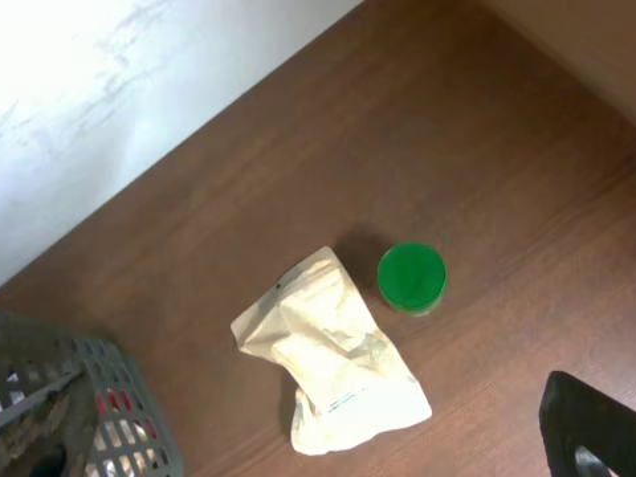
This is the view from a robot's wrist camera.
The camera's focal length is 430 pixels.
Q1. After swapping the positions of the green-lidded jar and the white pouch in an editor, which side of the green-lidded jar is the white pouch on, left or right?
A1. Right.

Q2. Would a person facing the camera see the white pouch to the left of the green-lidded jar?
A2. No.

